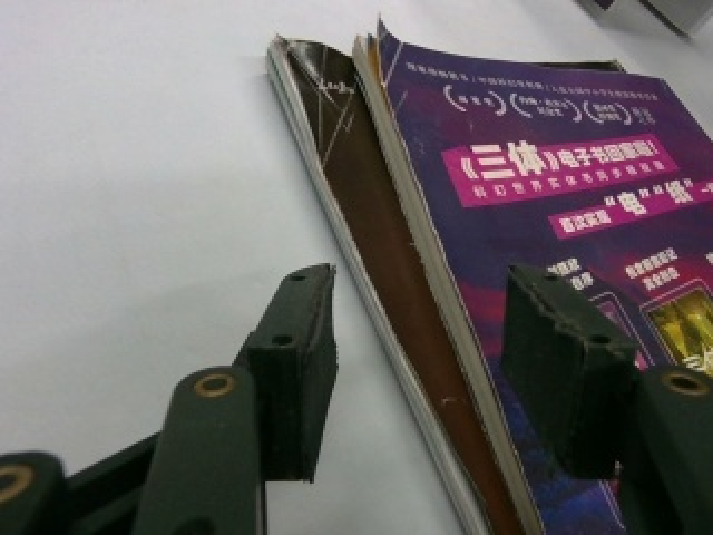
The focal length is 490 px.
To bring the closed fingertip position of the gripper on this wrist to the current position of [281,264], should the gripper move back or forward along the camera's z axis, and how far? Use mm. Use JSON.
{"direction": "forward", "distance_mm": 35}

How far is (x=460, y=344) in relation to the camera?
0.14 meters

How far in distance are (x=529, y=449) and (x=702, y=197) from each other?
166 millimetres

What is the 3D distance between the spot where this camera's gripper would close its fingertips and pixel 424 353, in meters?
0.03

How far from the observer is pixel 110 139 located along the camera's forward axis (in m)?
0.15

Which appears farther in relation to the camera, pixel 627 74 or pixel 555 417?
pixel 627 74

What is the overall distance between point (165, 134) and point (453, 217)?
9.8 cm

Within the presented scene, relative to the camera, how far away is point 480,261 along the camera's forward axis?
0.506 ft

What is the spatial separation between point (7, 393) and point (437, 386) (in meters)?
0.10

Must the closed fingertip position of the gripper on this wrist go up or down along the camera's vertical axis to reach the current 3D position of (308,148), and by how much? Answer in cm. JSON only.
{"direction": "up", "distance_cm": 4.8}

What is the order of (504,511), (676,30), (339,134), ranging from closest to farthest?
(504,511)
(339,134)
(676,30)

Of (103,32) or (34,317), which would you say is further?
(103,32)

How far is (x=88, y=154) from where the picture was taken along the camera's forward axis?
5.88 inches

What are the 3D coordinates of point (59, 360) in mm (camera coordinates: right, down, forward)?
(-70, 22, 118)

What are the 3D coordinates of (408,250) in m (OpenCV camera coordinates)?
(0.017, -0.005, 0.156)

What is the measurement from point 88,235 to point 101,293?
0.061ft

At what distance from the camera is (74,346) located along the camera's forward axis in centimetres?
12.0

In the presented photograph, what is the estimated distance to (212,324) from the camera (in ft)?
0.43

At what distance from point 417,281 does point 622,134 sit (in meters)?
0.14

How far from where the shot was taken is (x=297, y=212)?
6.27 inches

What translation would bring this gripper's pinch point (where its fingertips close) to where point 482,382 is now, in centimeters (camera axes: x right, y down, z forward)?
(1.9, 2.4, 2.0)

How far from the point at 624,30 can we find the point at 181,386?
0.37 m

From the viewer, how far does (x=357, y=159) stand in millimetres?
168

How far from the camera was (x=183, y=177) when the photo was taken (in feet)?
0.51

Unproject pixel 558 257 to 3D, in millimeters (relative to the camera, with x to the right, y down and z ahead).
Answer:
(72, -4, 168)

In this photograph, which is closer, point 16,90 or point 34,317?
point 34,317

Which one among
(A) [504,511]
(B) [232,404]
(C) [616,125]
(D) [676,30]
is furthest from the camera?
(D) [676,30]
